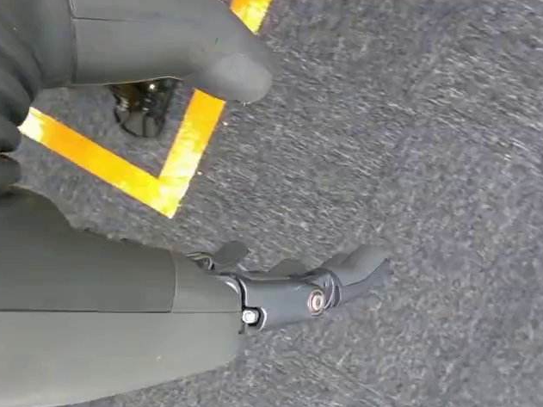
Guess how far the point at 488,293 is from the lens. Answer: 0.620 m
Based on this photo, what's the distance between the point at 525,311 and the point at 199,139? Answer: 0.639 m
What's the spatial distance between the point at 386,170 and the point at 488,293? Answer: 0.275 m
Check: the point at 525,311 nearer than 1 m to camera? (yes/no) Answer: yes
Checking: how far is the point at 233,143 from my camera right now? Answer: 0.667 m
